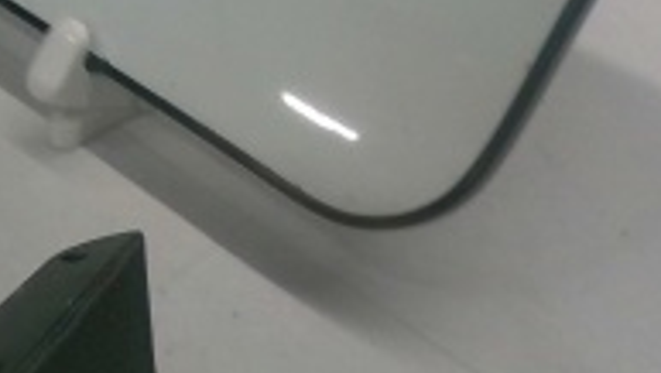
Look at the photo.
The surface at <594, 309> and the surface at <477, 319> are 33 mm apart.
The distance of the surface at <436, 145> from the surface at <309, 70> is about 36 mm.
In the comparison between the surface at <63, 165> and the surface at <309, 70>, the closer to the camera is the surface at <309, 70>.
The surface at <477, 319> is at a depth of 188 mm.
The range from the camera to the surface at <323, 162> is 175 mm.
